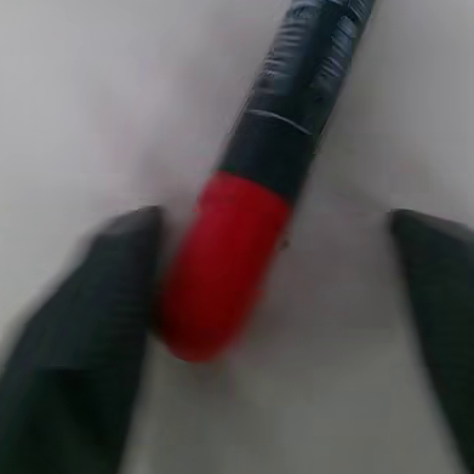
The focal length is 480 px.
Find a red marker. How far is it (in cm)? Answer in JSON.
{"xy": [220, 266], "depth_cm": 8.5}
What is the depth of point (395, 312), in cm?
9.1
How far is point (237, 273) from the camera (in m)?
0.085
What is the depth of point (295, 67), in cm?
9.5
